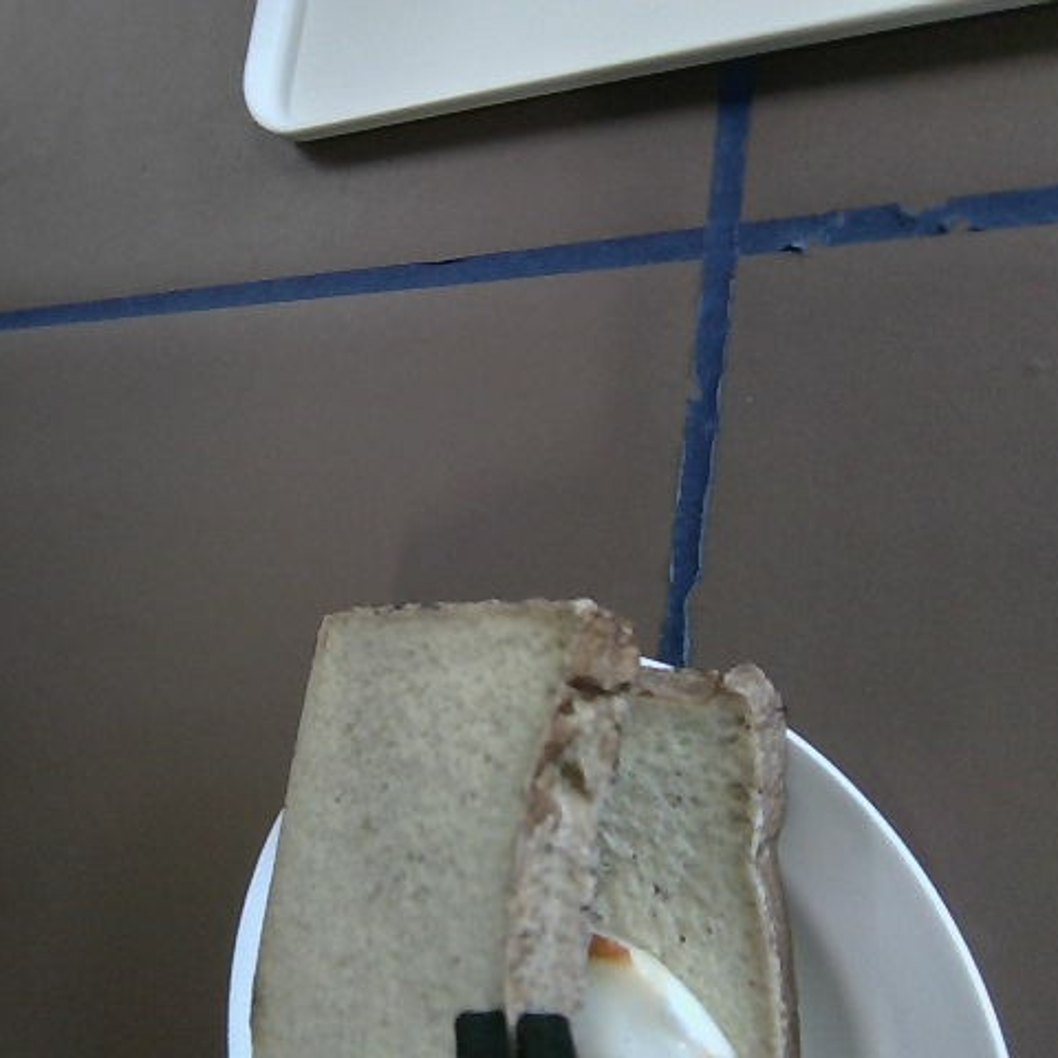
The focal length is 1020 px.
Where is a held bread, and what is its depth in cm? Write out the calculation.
Pixel: (424, 860)
Endpoints: (525, 600), (525, 1012)
Span in pixels = 1012 − 600 = 412 px
Actual span ≈ 5.9 cm
Distance from the camera = focal length × actual span / span in pixels = 1020 × 5.9 / 412 = 14.6 cm
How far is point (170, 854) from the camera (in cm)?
36.9
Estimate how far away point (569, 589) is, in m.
0.300
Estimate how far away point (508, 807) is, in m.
0.150
